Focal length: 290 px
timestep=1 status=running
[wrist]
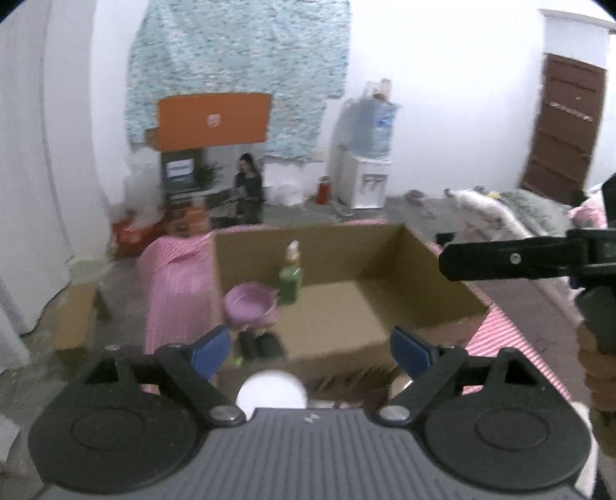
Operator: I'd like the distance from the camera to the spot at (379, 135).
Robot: Approx. 1.628 metres.
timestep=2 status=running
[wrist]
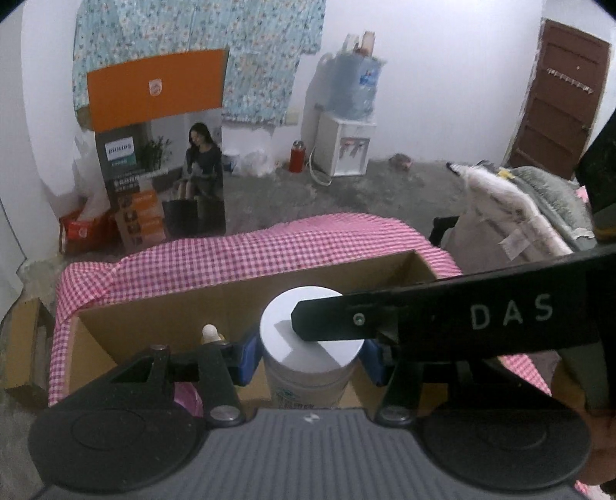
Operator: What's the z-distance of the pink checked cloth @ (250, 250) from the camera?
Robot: Approx. 0.387 metres.
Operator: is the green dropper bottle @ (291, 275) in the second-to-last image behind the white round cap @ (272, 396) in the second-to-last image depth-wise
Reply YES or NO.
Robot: YES.
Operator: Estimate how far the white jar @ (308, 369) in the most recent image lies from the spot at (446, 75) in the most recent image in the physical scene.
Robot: Approx. 2.231 metres.
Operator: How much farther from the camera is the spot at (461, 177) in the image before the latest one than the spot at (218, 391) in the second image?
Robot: 2.147 metres.
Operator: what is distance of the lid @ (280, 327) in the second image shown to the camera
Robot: Approx. 0.127 metres.
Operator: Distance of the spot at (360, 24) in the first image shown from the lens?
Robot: Approx. 1.353 metres.
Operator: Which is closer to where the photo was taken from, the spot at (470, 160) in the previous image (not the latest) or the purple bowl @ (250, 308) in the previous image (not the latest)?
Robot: The purple bowl @ (250, 308) in the previous image (not the latest).
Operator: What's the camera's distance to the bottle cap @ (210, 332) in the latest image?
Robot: Approx. 0.187 metres.
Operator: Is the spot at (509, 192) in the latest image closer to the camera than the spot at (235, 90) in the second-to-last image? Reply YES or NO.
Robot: YES.
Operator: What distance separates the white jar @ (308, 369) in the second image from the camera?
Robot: Approx. 0.111 metres.
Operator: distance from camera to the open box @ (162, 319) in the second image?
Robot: Approx. 0.201 metres.
